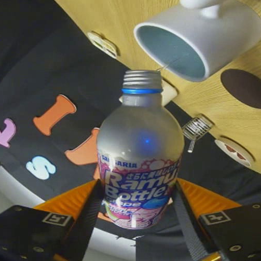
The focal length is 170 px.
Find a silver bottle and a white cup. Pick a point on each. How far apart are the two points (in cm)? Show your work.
Silver bottle: pixel (140, 147), depth: about 10.0 cm
White cup: pixel (206, 32), depth: about 8.5 cm
Offset in the image plane: about 9.1 cm
Depth offset = 10.0 - 8.5 = 1.5 cm
Straight-line distance = sqrt(offset in the image plane^2 + depth offset^2) = sqrt(9.1^2 + 1.5^2) = 9.2 cm
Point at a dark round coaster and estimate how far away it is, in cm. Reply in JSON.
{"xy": [246, 88], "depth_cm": 22.5}
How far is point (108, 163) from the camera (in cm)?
10.9
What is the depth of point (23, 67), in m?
0.853
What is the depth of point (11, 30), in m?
0.641
